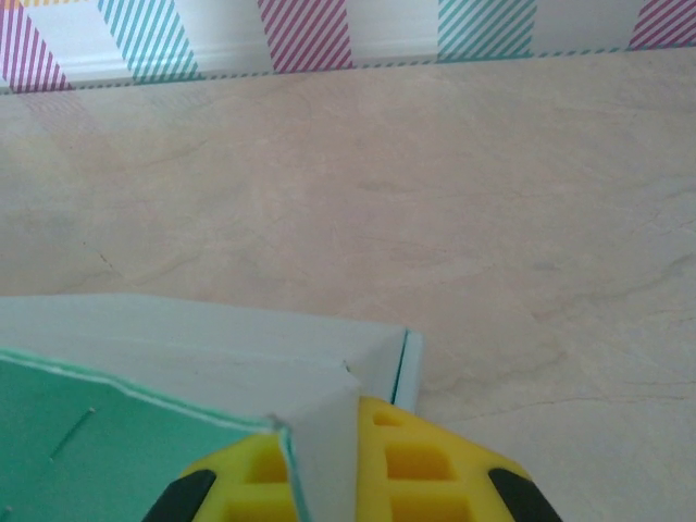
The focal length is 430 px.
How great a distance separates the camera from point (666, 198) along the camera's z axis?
0.827ft

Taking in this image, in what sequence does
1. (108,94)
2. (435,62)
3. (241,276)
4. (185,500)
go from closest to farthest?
(185,500)
(241,276)
(435,62)
(108,94)

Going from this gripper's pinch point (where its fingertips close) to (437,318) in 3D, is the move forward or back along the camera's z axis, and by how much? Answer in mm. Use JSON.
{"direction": "forward", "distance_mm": 127}

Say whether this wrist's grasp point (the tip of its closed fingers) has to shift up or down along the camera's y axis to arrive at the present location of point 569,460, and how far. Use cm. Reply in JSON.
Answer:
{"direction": "down", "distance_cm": 4.3}

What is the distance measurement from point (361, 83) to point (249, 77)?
12.3 centimetres

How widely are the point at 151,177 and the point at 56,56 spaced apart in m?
0.285

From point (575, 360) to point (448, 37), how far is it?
0.343m

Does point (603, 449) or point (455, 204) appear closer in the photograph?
point (603, 449)

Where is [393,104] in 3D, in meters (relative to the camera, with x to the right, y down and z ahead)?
(0.043, -0.135, 0.366)

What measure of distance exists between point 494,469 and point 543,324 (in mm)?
163

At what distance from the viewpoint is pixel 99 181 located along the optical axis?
1.150ft

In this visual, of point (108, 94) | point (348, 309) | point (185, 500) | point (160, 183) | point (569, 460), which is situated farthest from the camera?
point (108, 94)

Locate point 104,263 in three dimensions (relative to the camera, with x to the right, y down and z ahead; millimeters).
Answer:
(-158, 1, 282)

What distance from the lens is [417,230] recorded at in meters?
0.263

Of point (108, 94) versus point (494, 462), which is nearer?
point (494, 462)

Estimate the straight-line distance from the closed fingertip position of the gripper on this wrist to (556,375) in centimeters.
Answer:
13.7

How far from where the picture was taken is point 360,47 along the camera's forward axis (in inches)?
17.00

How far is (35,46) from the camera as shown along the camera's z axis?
0.483m

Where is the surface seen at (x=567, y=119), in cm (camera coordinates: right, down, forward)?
(16.8, -10.8, 31.9)

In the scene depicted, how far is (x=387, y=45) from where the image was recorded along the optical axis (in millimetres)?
427

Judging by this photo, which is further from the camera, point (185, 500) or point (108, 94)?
point (108, 94)

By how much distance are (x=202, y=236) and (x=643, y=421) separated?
258 millimetres

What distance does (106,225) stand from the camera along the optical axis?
31.0 cm

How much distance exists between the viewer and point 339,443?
71 millimetres

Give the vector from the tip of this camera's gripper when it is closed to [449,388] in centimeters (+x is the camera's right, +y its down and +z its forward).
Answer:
(4.7, 2.2, 10.1)

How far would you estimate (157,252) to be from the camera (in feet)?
0.925
